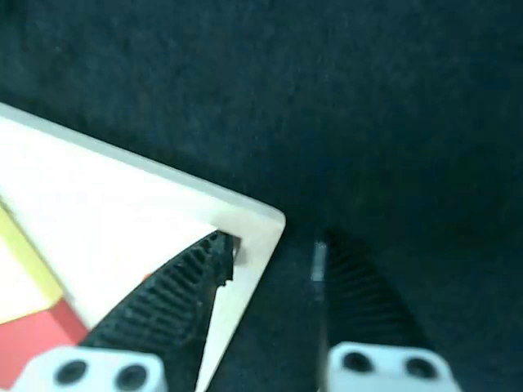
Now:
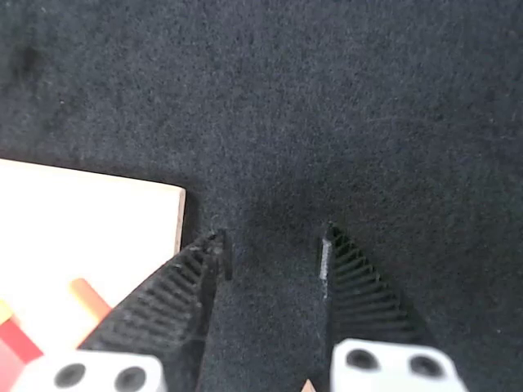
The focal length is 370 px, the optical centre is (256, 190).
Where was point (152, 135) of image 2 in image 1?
[168, 89]
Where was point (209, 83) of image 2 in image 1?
[236, 21]
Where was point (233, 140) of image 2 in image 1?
[265, 93]
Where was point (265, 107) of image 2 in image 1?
[306, 51]
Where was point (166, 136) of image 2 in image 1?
[185, 90]
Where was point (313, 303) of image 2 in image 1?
hidden
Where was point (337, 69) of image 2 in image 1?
out of view
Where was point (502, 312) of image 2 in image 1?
out of view
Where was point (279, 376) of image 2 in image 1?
[312, 343]
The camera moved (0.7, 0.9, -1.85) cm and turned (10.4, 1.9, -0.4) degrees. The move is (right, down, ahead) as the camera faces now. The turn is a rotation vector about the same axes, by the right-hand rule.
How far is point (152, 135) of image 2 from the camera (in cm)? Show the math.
Same point in image 1: (168, 89)
Lens distortion: small
Corrected for the turn = (168, 89) rotated by (-10.4, -1.9, 0.4) degrees = (158, 157)
Disparity in y = 157 - 135 = 22 px
Pixels from centre = 157 - 190 = -33 px
Depth = (focal length * move down - pixels from centre * move ahead) / disparity = (370 * 0.9 - (-33) * (-1.85)) / 22 = (333 - 61.05) / 22 = 271.95 / 22 = 12.4 cm
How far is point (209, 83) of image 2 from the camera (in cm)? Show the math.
Same point in image 1: (236, 21)
Lens distortion: small
Corrected for the turn = (236, 21) rotated by (-10.4, -1.9, 0.4) degrees = (226, 96)
Disparity in x = 226 - 209 = 17 px
Pixels from centre = 226 - 256 = -30 px
Depth = (focal length * move right - pixels from centre * move ahead) / disparity = (370 * 0.7 - (-30) * (-1.85)) / 17 = (259 - 55.5) / 17 = 203.5 / 17 = 12.0 cm
